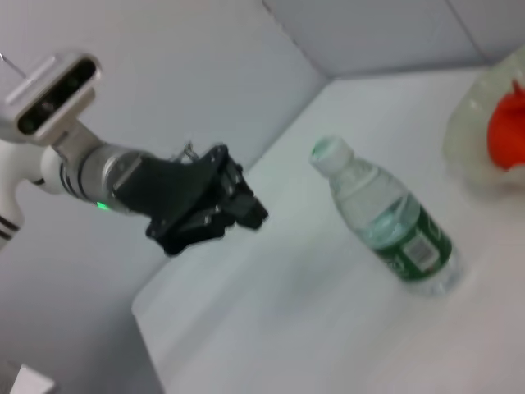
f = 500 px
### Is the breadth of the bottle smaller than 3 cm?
no

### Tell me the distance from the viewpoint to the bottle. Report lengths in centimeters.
40.1 cm

